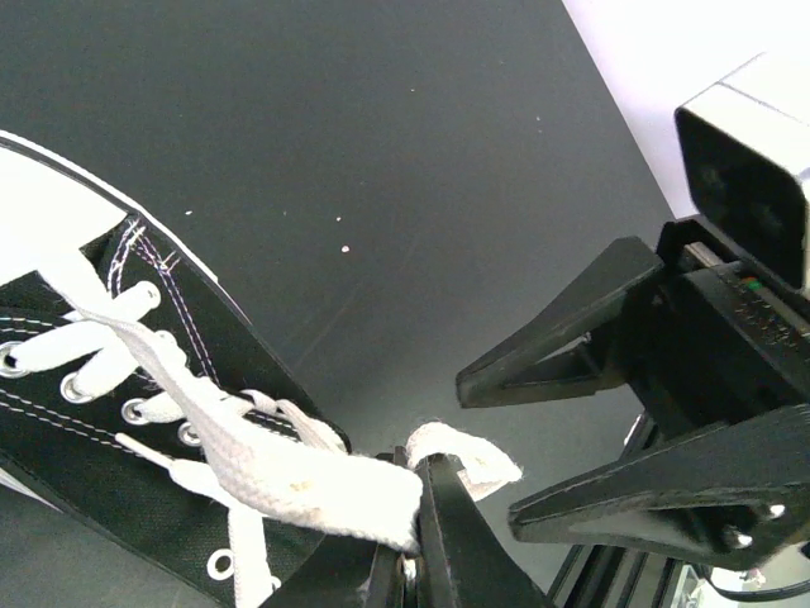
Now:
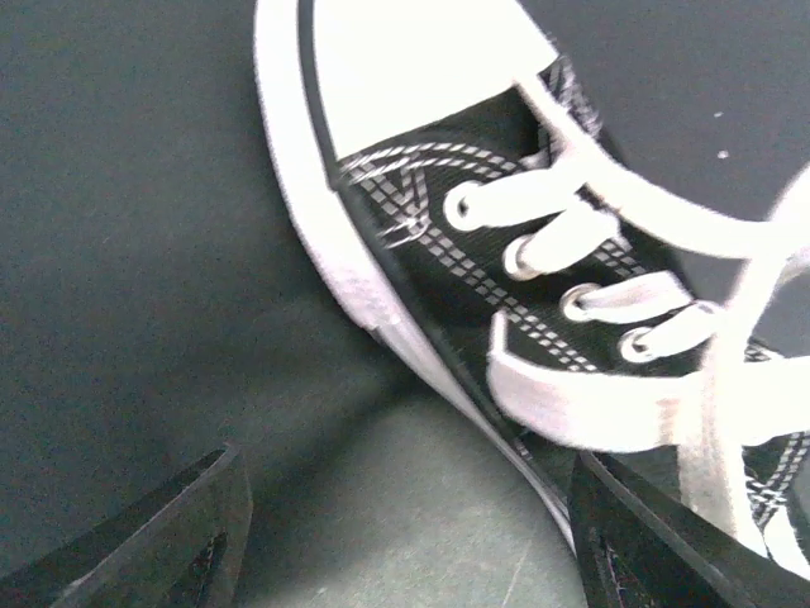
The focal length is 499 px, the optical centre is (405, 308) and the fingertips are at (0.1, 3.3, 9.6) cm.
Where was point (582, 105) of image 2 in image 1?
[149, 254]
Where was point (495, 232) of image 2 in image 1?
[44, 374]
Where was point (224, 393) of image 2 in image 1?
out of view
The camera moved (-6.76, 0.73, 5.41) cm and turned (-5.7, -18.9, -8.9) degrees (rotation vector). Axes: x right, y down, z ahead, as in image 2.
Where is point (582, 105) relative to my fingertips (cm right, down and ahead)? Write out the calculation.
Same point in image 1: (149, 254)
Lens distortion: small
Without the rotation = (149, 254) rotated by (5.7, 18.9, 8.9) degrees = (343, 187)
Disparity in x = 343 − 582 = -239 px
Pixels from centre = 343 − 405 = -62 px
Depth = (focal length × move right − pixels from centre × move ahead) ÷ disparity = (499 × (-6.76) − (-62) × 5.41) ÷ (-239) = (-3373.24 − (-335.42)) ÷ (-239) = -3037.82 ÷ (-239) = 12.7 cm
Right of the camera = (x − centre x) × depth ÷ focal length = (582 − 405) × 12.7 ÷ 499 = 4.5 cm
Down from the camera = (y − centre y) × depth ÷ focal length = (105 − 308) × 12.7 ÷ 499 = -5.2 cm
Offset = (right, down, depth) − fingertips = (4.5, -5.2, 12.7) − (0.1, 3.3, 9.6) = (4.4, -8.5, 3.1) cm
Between the fingers? no
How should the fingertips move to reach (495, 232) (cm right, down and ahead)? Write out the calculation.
Same point in image 1: (44, 374)
Lens distortion: small
Without the rotation = (44, 374) rotated by (5.7, 18.9, 8.9) degrees = (252, 281)
Disparity in x = 252 − 495 = -243 px
Pixels from centre = 252 − 405 = -153 px
Depth = (focal length × move right − pixels from centre × move ahead) ÷ disparity = (499 × (-6.76) − (-153) × 5.41) ÷ (-243) = (-3373.24 − (-827.73)) ÷ (-243) = -2545.51 ÷ (-243) = 10.5 cm
Right of the camera = (x − centre x) × depth ÷ focal length = (495 − 405) × 10.5 ÷ 499 = 1.9 cm
Down from the camera = (y − centre y) × depth ÷ focal length = (232 − 308) × 10.5 ÷ 499 = -1.6 cm
Offset = (right, down, depth) − fingertips = (1.9, -1.6, 10.5) − (0.1, 3.3, 9.6) = (1.8, -4.9, 0.9) cm
Between the fingers? no
